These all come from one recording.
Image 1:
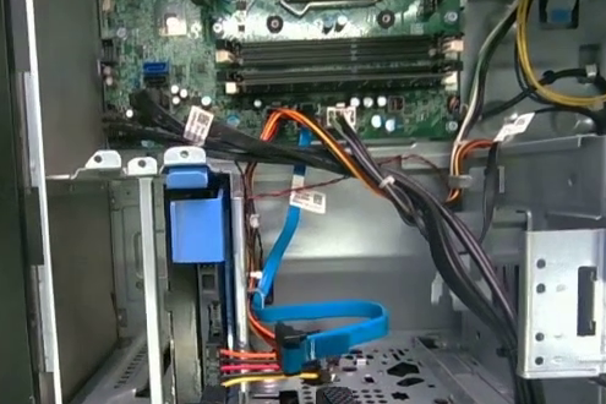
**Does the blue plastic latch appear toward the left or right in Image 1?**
left

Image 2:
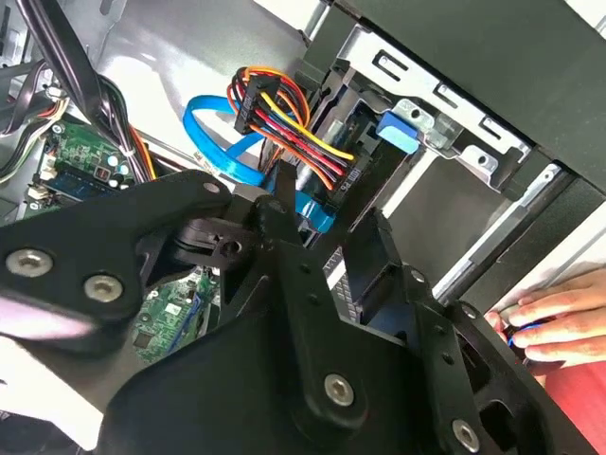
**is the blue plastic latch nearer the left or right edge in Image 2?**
right

